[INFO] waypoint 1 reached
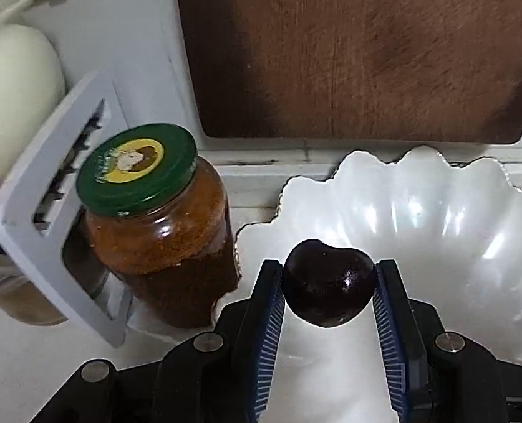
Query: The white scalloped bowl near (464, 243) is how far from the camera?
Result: 302 mm
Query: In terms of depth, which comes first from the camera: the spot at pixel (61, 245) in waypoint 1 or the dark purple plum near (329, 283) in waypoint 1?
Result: The dark purple plum near (329, 283) in waypoint 1
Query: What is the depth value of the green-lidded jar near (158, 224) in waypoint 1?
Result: 221 mm
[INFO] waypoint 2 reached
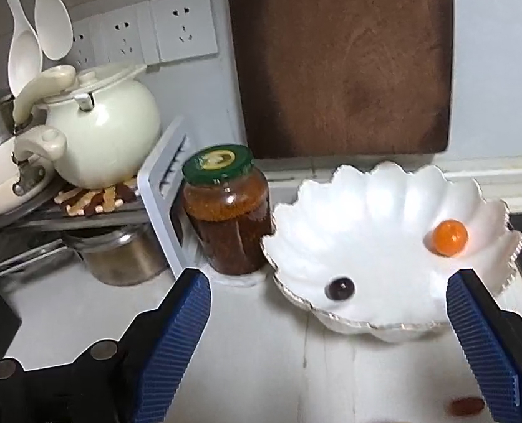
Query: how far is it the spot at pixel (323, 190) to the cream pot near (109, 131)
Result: 279 mm
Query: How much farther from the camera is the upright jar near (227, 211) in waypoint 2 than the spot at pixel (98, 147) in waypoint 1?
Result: 172 mm
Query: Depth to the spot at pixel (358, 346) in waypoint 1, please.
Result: 264 mm
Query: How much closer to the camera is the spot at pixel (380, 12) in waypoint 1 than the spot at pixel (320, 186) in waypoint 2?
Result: 284 mm
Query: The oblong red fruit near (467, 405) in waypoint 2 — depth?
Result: 267 mm
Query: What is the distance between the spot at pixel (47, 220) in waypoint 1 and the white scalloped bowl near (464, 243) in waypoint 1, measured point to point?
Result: 326 mm
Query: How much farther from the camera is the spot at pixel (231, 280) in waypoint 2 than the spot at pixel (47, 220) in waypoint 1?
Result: 246 mm
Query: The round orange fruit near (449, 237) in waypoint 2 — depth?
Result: 405 mm
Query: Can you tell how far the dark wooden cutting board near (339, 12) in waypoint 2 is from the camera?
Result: 388 mm
